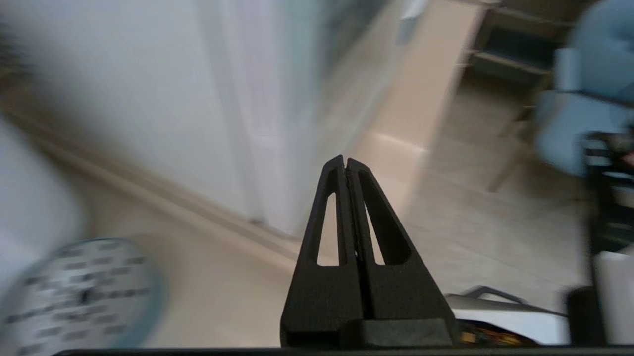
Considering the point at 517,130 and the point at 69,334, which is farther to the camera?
the point at 517,130

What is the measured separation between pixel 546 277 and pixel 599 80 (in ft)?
2.975

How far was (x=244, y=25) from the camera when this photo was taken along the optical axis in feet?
0.638

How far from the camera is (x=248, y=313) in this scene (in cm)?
35.0

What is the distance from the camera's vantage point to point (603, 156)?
0.604 metres

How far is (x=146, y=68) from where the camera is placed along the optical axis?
270mm

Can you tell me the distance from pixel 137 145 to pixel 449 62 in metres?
0.607

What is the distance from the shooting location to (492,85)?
84.90 inches

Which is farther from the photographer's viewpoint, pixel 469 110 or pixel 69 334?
pixel 469 110

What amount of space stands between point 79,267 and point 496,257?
1533 millimetres

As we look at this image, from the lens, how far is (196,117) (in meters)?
0.292

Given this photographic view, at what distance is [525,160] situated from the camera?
1.787 metres

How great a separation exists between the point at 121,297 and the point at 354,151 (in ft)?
1.162

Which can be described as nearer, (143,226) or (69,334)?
(69,334)

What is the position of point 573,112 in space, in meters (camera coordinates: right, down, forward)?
(1.134, -0.299, 1.422)

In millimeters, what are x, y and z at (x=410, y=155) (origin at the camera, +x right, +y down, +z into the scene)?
(145, -39, 504)

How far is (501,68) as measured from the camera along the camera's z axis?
1956mm

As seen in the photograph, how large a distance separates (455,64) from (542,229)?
1274 millimetres

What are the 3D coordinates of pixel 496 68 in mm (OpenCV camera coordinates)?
(1091, -684, 1968)

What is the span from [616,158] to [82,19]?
81.3 centimetres

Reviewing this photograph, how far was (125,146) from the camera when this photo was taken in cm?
41.0

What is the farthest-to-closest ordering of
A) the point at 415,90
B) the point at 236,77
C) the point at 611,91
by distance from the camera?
the point at 611,91
the point at 415,90
the point at 236,77

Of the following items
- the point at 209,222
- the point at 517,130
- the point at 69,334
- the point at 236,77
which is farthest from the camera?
the point at 517,130
